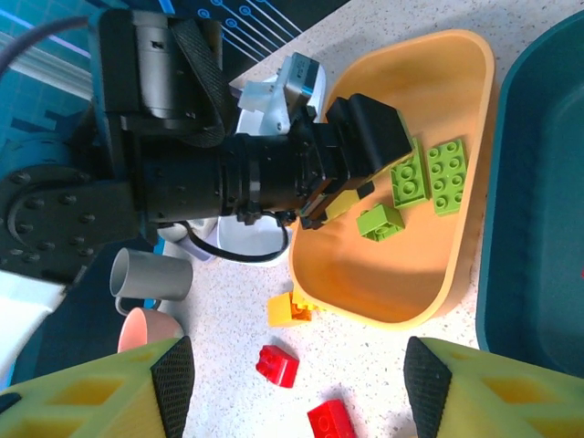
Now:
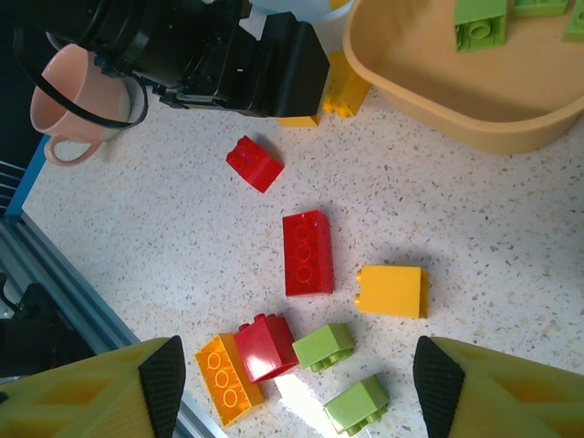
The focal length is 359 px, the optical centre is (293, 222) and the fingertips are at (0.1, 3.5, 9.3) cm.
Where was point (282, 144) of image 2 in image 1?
[292, 342]
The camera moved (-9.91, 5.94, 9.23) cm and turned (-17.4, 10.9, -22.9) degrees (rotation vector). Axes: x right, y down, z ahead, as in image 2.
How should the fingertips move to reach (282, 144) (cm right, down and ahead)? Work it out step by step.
Same point in image 1: (292, 342)
Lens distortion: small
Without the rotation = (292, 342) rotated by (17.4, -10.9, 22.9) degrees = (201, 210)
Parallax in x = 201 - 282 = -81 px
Pixels from centre = 201 - 293 = -92 px
Depth = (focal length * move right - pixels from centre * move ahead) / parallax = (359 * (-9.91) - (-92) * 9.23) / (-81) = (-3557.69 - (-849.16)) / (-81) = -2708.53 / (-81) = 33.4 cm
Right of the camera = (x - centre x) * depth / focal length = (282 - 293) * 33.4 / 359 = -1.0 cm
Down from the camera = (y - centre y) * depth / focal length = (144 - 222) * 33.4 / 359 = -7.3 cm
Offset = (right, down, depth) - fingertips = (-1.0, -7.3, 33.4) - (0.1, 3.5, 9.3) = (-1.1, -10.8, 24.1) cm
If I closed now, would that point be between the fingertips? no
